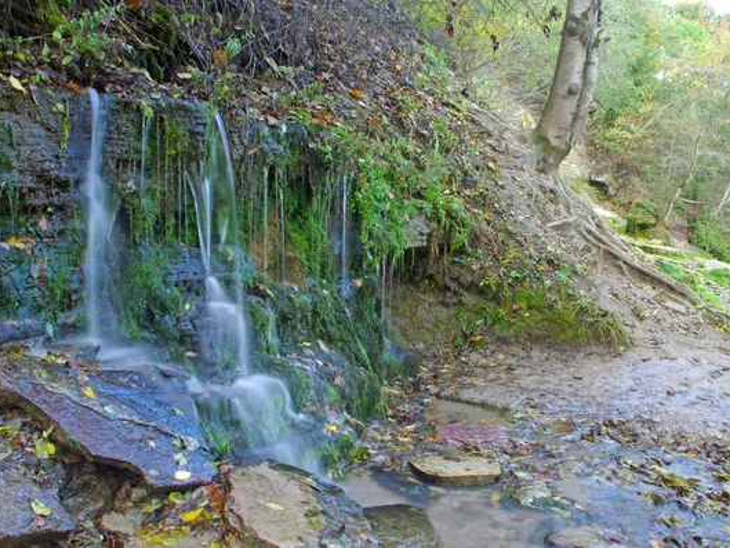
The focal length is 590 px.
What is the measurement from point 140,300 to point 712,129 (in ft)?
86.7

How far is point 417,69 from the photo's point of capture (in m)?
11.8

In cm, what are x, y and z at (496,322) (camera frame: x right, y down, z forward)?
(194, 72, 876)

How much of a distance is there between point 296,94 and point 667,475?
19.7ft

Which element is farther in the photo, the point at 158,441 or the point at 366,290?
the point at 366,290

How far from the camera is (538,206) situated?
1076 cm

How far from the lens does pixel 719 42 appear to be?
2801cm

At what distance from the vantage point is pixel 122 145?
5272 millimetres

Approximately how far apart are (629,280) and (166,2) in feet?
28.4

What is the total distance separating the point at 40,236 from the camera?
15.8ft

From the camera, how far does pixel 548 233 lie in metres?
10.1

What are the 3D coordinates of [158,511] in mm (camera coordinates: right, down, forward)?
(-1198, 1373, 3407)

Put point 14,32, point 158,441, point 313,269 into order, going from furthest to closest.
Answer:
point 313,269
point 14,32
point 158,441

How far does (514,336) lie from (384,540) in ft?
17.5

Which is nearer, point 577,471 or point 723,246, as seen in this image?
point 577,471

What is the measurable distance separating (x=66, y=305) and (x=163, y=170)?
154 centimetres

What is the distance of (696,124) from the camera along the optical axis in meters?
24.4

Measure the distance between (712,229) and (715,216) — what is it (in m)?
0.79

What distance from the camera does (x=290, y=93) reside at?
7.62m

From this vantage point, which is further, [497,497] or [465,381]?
[465,381]

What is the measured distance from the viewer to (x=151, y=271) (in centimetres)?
544

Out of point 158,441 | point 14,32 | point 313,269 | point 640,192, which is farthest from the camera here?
point 640,192

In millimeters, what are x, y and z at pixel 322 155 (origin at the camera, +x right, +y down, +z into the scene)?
(-503, -1393, 6923)
